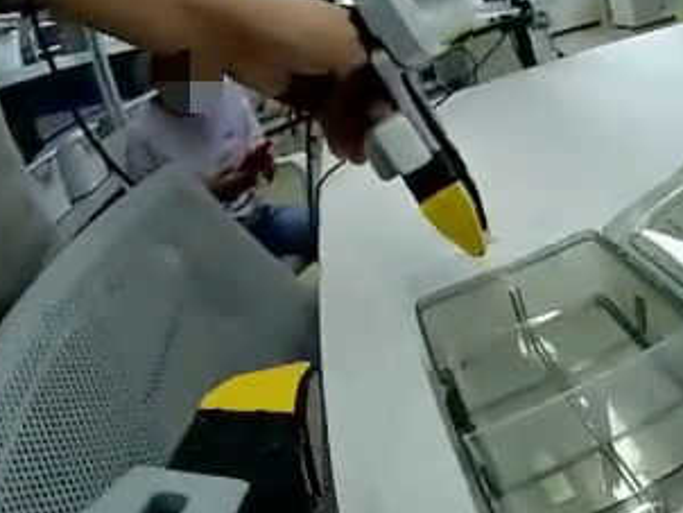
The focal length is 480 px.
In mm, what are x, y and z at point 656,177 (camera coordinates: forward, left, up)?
(342, -270, 63)

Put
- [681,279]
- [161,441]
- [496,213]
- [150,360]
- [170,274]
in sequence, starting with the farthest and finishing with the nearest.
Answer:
[496,213] → [170,274] → [150,360] → [161,441] → [681,279]

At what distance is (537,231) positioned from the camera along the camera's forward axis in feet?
1.181

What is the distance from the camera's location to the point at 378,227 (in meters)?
0.482

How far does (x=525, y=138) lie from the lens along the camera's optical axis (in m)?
0.524

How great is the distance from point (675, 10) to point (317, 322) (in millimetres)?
4741

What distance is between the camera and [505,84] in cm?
75.9

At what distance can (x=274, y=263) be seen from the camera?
41.8 centimetres

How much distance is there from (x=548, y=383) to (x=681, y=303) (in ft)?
0.283

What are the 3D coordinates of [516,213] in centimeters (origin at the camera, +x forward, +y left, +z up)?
(39.5, -15.3, 3.6)

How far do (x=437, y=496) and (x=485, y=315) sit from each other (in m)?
0.115

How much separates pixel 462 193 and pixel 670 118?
0.348m

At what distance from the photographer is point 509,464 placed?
19.3 centimetres

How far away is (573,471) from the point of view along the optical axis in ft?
0.619

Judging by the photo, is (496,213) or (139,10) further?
(496,213)

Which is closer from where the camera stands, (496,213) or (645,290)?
(645,290)

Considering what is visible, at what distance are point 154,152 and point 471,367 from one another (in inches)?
45.94

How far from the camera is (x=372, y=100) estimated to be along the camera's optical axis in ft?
0.866

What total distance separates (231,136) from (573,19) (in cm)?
424.8

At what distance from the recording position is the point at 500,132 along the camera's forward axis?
0.578m

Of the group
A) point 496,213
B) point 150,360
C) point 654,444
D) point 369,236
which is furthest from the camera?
point 369,236

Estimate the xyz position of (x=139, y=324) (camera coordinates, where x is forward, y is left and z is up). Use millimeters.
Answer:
(285, 132, -47)
